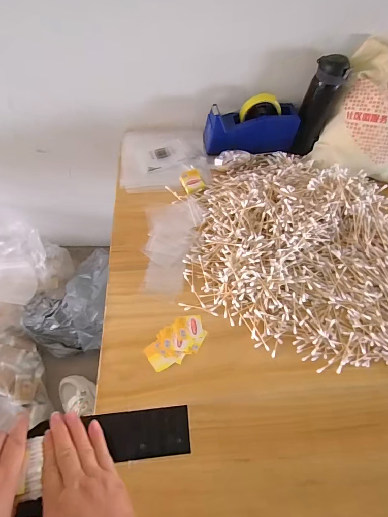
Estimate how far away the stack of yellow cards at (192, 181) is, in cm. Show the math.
Endpoints: (187, 170), (197, 191)
Real size: about 5.2 cm
Apparent size = sqrt((197 - 187)^2 + (191 - 170)^2) = 23 px
Focal length: about 320 px
Depth = focal length * real size / apparent size = 320 * 5.2 / 23 = 72.3 cm
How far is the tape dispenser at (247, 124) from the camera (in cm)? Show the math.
Endpoints: (204, 125), (300, 122)
Real size: about 21.7 cm
Apparent size = sqrt((300 - 204)^2 + (125 - 122)^2) = 96 px
Depth = focal length * real size / apparent size = 320 * 21.7 / 96 = 72.3 cm
